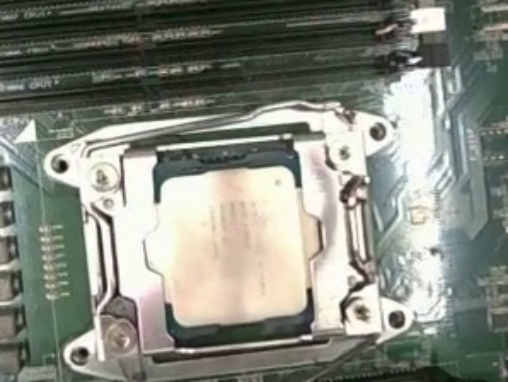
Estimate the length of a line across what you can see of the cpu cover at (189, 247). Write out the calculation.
Real span ≈ 8.3 cm
Endpoints: (87, 259), (372, 228)
Span in the image = √((372 - 87)² + (259 - 228)²) = 287 px
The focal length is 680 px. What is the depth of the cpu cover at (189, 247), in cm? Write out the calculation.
Distance = focal length · real span / span in the image = 680 · 8.3 / 287 = 19.7 cm
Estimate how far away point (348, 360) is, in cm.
20.0
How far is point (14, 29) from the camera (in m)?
0.195
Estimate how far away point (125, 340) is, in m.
0.191
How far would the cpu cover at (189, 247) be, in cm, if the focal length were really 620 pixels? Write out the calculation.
Distance = focal length · real span / span in the image = 620 · 8.3 / 287 = 17.9 cm
